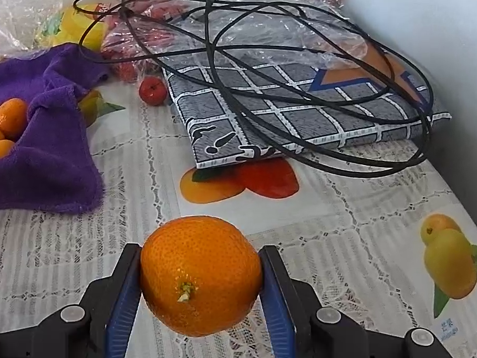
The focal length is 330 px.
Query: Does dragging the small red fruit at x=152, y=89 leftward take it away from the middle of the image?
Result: yes
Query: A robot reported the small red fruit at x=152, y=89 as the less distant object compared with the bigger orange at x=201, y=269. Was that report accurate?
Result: no
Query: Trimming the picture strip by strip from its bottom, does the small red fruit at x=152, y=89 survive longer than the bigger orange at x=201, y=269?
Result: yes
